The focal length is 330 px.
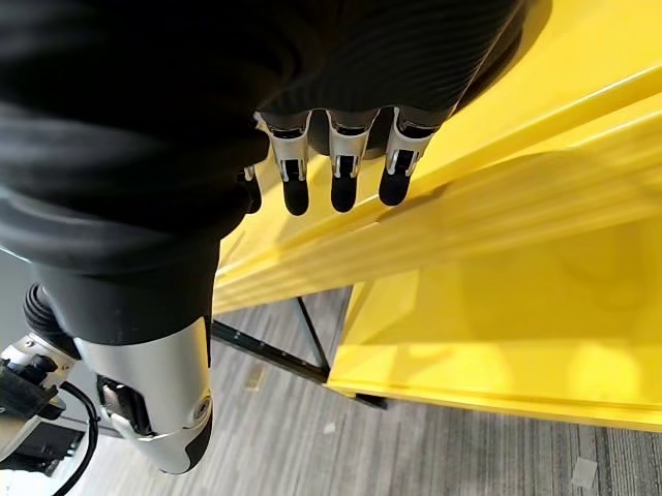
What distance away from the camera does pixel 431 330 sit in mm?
547

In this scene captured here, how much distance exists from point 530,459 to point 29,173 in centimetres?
71.3

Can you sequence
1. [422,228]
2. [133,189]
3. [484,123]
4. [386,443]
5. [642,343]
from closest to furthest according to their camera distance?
[133,189] < [484,123] < [422,228] < [642,343] < [386,443]

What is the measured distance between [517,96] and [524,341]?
41.0cm

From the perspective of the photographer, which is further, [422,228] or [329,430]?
[329,430]

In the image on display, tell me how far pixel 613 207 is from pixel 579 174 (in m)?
0.02

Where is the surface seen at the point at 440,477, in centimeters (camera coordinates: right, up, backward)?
(23.4, -40.3, -61.6)

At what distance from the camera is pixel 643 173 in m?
0.09

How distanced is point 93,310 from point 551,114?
128 mm

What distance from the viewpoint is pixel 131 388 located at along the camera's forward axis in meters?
0.07

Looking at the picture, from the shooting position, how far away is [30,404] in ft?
0.72

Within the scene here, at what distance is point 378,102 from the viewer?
0.260 feet

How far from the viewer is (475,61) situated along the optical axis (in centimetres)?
7.0

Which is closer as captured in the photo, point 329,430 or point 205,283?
point 205,283

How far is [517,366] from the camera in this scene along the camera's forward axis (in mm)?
421

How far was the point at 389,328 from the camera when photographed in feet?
2.03

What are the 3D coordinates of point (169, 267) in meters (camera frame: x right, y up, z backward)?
(-0.027, -0.001, -0.060)

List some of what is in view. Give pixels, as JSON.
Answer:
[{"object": "black shelf frame leg", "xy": [275, 354]}]
